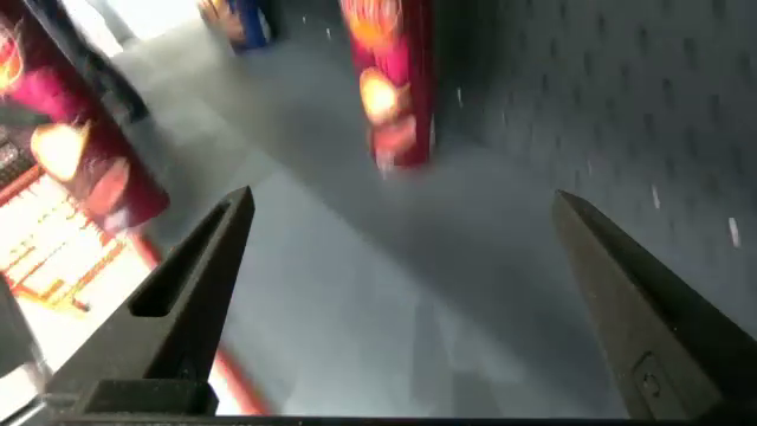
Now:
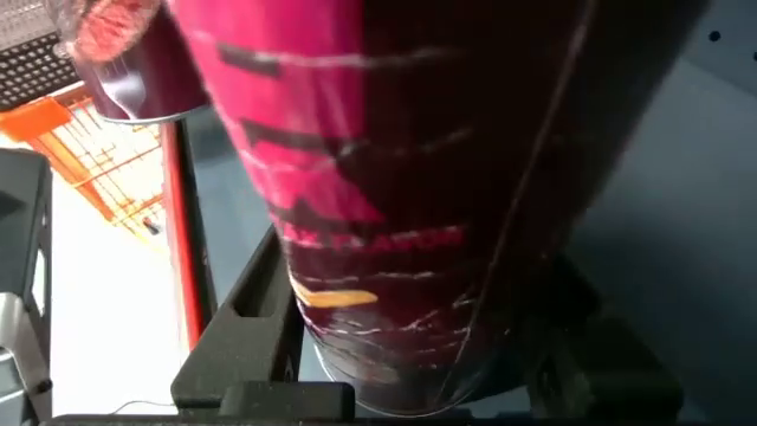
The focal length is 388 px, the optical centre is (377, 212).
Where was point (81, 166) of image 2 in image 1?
[16, 265]
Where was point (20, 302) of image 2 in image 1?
[32, 372]
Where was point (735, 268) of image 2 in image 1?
[429, 198]
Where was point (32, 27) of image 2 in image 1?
out of view
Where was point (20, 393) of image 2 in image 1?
out of view
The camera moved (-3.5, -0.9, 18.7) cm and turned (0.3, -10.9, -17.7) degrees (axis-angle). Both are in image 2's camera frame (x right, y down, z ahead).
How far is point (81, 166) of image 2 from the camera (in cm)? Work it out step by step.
In image 1: (16, 265)
Lens distortion: small
With the camera's turn undone = (16, 265) rotated by (-0.3, 10.9, 17.7) degrees = (134, 173)
Disparity in x = 134 - 81 = 53 px
Pixels from centre = 134 - 377 = -243 px
Depth = (focal length * move right - pixels from centre * move ahead) / disparity = (388 * (-3.5) - (-243) * 18.7) / 53 = (-1358 - (-4544.1)) / 53 = 3186.1 / 53 = 60.1 cm
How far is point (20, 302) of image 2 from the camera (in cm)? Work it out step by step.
In image 1: (32, 372)
Lens distortion: small
With the camera's turn undone = (32, 372) rotated by (-0.3, 10.9, 17.7) degrees = (119, 265)
Disparity in x = 119 - 20 = 99 px
Pixels from centre = 119 - 377 = -258 px
Depth = (focal length * move right - pixels from centre * move ahead) / disparity = (388 * (-3.5) - (-258) * 18.7) / 99 = (-1358 - (-4824.6)) / 99 = 3466.6 / 99 = 35.0 cm
